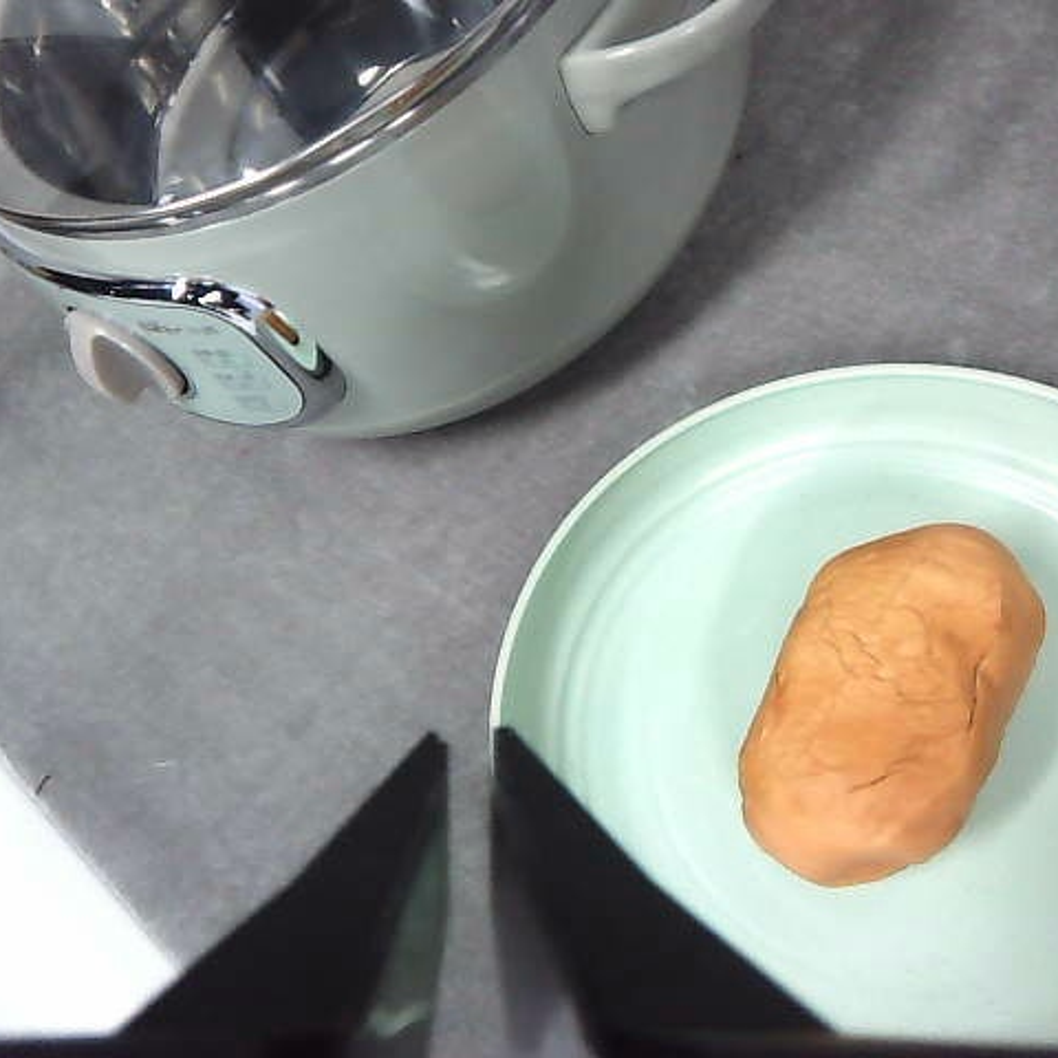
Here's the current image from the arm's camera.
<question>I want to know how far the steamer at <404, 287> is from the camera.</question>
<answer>Around 26.5 cm</answer>
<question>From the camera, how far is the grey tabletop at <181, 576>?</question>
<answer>Around 37.4 cm</answer>
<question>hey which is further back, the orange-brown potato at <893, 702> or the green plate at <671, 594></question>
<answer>The green plate</answer>
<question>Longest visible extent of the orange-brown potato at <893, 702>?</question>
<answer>Around 8.8 cm</answer>
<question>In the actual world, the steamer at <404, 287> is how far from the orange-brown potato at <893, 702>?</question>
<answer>Around 15.7 cm</answer>
